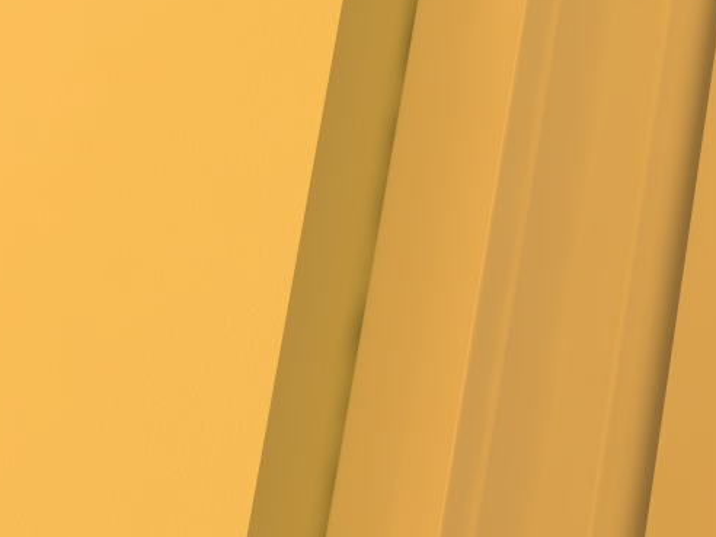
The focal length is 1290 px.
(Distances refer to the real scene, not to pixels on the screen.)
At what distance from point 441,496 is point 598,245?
170 millimetres

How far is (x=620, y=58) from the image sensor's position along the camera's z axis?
2.36 feet

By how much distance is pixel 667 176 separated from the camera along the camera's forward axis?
72cm

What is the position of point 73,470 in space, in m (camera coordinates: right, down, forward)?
(-0.15, 0.11, 0.70)

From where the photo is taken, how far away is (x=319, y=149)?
644 mm

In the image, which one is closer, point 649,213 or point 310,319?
point 310,319

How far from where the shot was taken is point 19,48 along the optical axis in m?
0.80

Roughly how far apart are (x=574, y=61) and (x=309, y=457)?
0.83 ft

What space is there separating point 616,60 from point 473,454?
24 centimetres

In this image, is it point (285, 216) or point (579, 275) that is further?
point (579, 275)

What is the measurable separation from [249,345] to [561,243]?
0.59 ft

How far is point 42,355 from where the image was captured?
2.40 feet

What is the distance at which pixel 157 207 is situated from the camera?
0.70m

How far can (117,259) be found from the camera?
2.33 ft

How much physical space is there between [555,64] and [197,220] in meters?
0.20

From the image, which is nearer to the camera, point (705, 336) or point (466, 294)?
point (466, 294)

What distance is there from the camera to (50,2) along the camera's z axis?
792mm

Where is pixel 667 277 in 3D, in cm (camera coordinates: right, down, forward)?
(17, 0, 73)

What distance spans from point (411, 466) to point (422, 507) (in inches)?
0.8

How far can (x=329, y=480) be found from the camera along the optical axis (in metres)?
0.67

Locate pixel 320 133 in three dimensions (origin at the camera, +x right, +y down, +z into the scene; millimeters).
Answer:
(-18, -67, 644)
